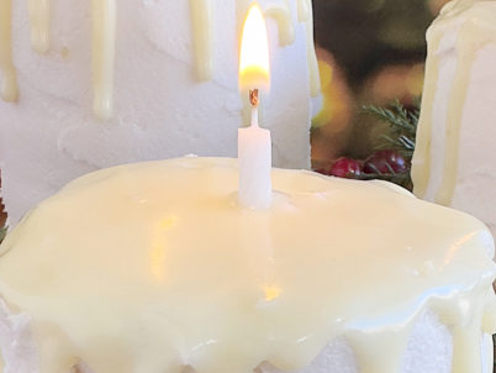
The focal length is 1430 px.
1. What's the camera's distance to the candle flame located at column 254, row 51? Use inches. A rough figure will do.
about 10 inches
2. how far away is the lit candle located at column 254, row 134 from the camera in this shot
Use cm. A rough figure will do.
about 24 centimeters
